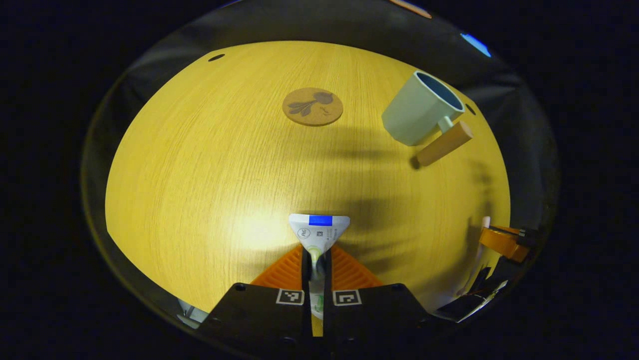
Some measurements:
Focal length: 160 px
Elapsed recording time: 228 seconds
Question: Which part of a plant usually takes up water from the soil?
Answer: The roots

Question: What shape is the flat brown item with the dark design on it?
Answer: Round, like a disc

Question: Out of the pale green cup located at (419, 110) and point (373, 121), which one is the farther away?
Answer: point (373, 121)

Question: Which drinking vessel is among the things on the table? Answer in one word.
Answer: Mug

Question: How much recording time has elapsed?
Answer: 228 seconds

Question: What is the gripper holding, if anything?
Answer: It is holding a white item with a wide, roughly triangular end that has a blue patch on it.

